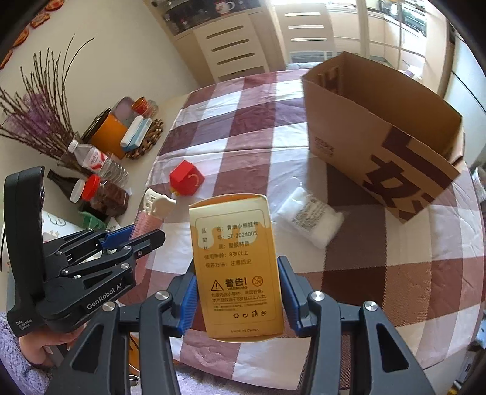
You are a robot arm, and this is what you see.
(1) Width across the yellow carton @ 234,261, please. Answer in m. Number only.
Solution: 0.045
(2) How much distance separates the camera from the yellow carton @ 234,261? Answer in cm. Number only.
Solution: 9.5
